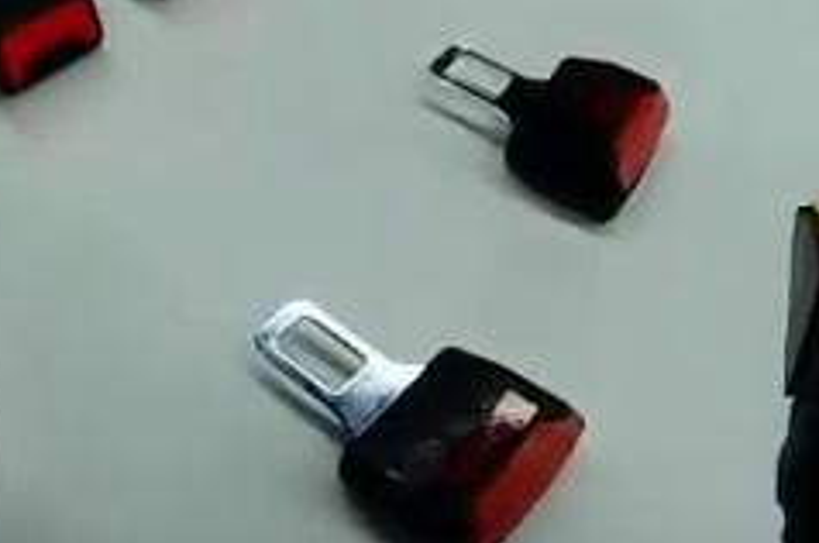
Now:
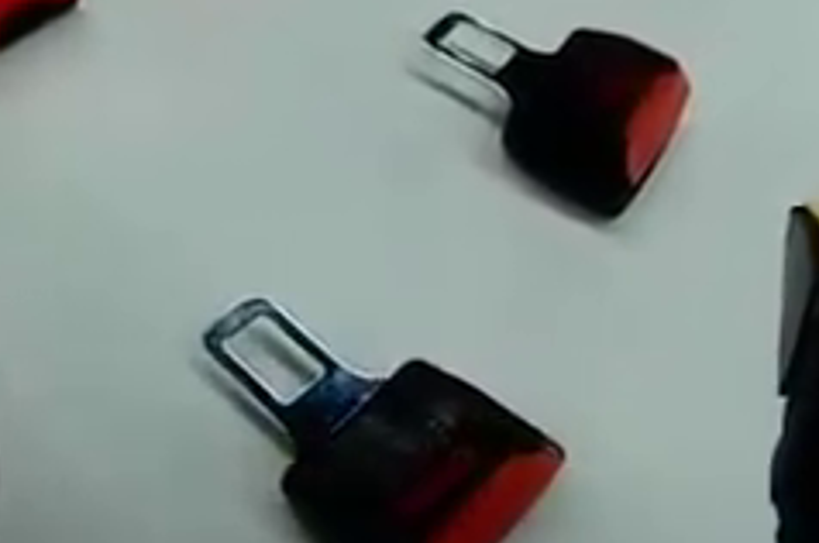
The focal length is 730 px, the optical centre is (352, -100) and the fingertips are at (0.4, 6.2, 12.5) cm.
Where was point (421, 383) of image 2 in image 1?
[454, 367]
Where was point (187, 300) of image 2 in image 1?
[230, 310]
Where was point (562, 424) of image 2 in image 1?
[579, 396]
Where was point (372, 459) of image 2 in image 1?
[417, 438]
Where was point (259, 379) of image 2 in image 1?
[308, 375]
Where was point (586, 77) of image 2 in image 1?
[580, 100]
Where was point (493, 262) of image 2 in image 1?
[502, 264]
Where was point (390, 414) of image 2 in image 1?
[428, 396]
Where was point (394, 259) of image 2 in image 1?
[413, 264]
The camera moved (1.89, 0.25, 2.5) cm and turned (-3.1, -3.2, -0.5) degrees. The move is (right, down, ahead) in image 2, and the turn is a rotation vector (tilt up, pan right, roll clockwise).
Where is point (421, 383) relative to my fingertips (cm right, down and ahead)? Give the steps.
In image 1: (454, 367)
Lens distortion: too large to triangulate
Depth by eye: about 13.8 cm
Right of the camera: about 1.5 cm
Down from the camera: about 10.9 cm
From the fingertips = (right, down, depth) - fingertips = (1.5, 10.9, 13.8) - (0.4, 6.2, 12.5) = (1.1, 4.7, 1.3) cm
If I closed now, would that point be between the fingertips? no
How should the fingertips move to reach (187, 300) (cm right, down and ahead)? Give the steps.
In image 1: (230, 310)
Lens distortion: significant, but it mostly cancels in the depth
Without the rotation = (230, 310) rotated by (3.1, 3.2, 0.5) degrees = (271, 256)
Parallax in x = 271 - 187 = 84 px
Pixels from centre = 271 - 352 = -81 px
Depth = (focal length * move right - pixels from centre * move ahead) / parallax = (730 * 1.89 - (-81) * 2.5) / 84 = (1379.7 - (-202.5)) / 84 = 1582.2 / 84 = 18.8 cm
Right of the camera: about -4.9 cm
Down from the camera: about 11.8 cm
From the fingertips = (right, down, depth) - fingertips = (-4.9, 11.8, 18.8) - (0.4, 6.2, 12.5) = (-5.3, 5.6, 6.3) cm
If I closed now, would that point be between the fingertips? no
